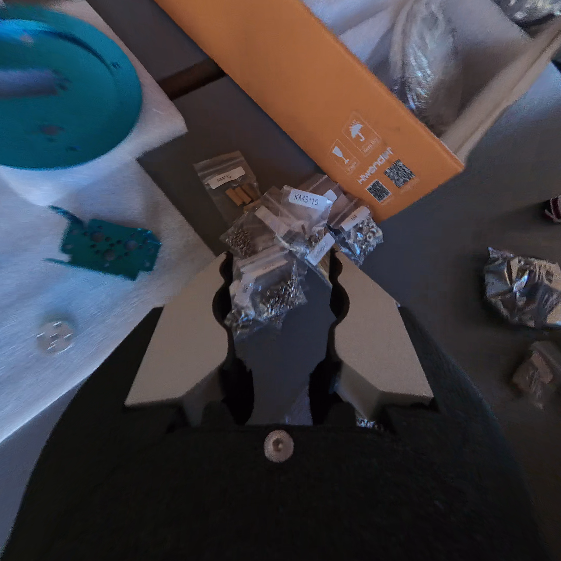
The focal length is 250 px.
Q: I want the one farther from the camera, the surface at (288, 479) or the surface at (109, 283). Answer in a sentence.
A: Of the surface at (288, 479) and the surface at (109, 283), the more remote from the camera is the surface at (109, 283).
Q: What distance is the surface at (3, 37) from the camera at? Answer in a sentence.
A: The photo places the surface at (3, 37) at a depth of 16.1 centimetres.
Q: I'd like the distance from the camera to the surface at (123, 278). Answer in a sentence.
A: Relative to the camera, the surface at (123, 278) sits at a depth of 17.3 centimetres.
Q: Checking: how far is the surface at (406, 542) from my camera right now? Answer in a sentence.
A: Along the camera's viewing axis, the surface at (406, 542) is 3.9 centimetres out.
